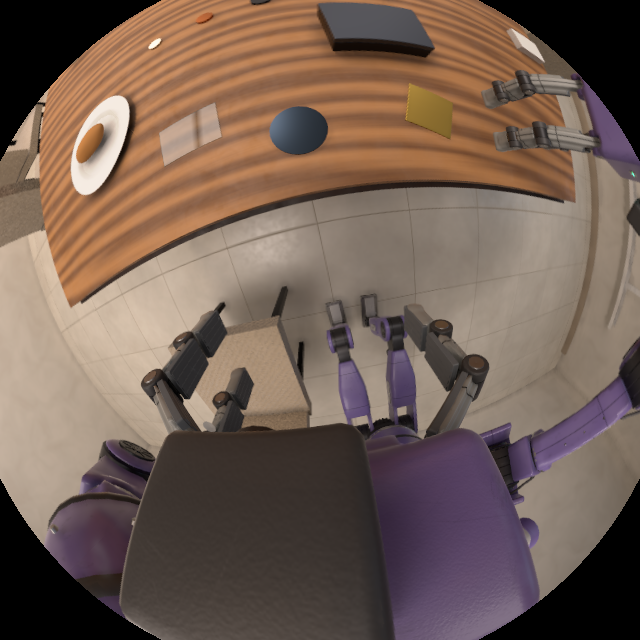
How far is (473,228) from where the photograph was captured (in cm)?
100.5

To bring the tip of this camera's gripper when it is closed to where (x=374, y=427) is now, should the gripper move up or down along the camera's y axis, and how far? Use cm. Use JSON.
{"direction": "down", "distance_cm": 40.2}

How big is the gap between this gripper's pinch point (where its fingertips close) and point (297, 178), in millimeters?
262

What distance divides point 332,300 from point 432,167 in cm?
97.7

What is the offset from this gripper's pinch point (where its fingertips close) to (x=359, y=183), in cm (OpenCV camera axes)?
(6.3, -22.4, 13.1)

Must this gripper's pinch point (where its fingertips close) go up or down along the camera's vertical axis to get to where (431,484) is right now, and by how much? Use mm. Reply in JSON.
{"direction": "down", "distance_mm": 19}

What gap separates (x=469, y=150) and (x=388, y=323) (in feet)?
2.032

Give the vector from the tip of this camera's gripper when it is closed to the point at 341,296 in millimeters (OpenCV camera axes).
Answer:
(124, -145, 1059)

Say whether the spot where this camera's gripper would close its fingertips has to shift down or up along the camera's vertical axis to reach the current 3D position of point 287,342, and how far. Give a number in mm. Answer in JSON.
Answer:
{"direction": "down", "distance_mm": 72}

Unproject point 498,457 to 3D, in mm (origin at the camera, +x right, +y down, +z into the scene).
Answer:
(360, 277, 262)

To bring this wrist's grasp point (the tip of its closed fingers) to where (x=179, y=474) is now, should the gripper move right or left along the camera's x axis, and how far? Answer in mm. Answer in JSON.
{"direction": "left", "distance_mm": 16}

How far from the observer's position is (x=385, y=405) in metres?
1.721

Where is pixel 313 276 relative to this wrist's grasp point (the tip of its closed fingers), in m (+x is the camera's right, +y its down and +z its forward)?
(-0.033, -0.247, 0.996)

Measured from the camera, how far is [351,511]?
0.014 metres

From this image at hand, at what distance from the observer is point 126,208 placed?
0.263m

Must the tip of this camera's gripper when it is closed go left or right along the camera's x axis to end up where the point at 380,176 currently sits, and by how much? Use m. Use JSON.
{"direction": "right", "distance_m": 0.098}

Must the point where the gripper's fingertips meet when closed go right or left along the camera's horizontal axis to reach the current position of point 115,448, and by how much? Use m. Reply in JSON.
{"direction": "left", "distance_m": 0.240}

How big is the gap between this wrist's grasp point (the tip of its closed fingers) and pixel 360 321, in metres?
1.170

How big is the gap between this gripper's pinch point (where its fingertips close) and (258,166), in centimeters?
28.8

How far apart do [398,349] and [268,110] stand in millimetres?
794
